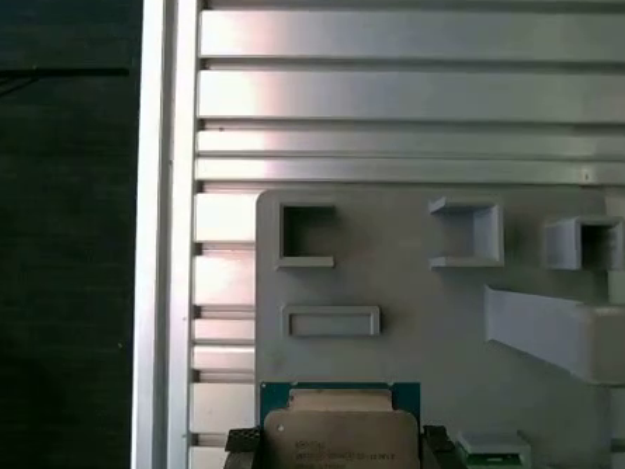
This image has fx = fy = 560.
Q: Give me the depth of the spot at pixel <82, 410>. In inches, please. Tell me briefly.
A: The depth is 45.9 in.
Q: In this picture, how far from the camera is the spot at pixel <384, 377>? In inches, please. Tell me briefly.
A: 13.4 in, roughly.
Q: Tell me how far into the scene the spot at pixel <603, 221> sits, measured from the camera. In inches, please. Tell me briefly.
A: Close to 12.1 in.
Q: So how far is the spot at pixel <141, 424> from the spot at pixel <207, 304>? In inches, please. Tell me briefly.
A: My estimate is 3.4 in.
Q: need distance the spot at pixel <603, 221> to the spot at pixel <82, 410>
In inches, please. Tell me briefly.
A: Best guess: 44.8 in.
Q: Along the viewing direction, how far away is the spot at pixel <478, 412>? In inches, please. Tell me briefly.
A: Approximately 13.4 in.
